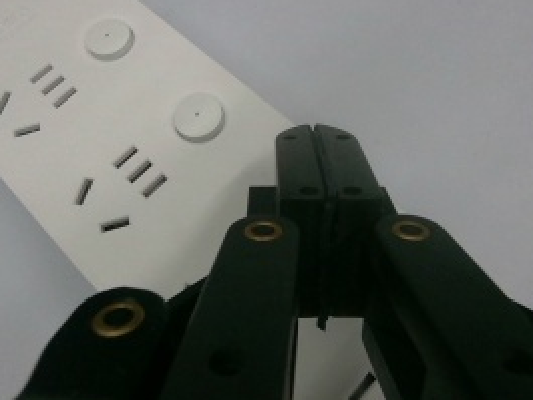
Question: Which of the power strip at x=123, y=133 or the round button at x=107, y=35 survives longer if the picture is cropped downward from its top?
Answer: the power strip

Question: Pushing the round button at x=107, y=35 from its left side in the image, would it travel toward the middle or the edge of the photo?
Answer: the middle

Question: If this image loads line by line from the top down, which of the power strip or the round button at x=107, y=35 appears on screen first?
Answer: the round button

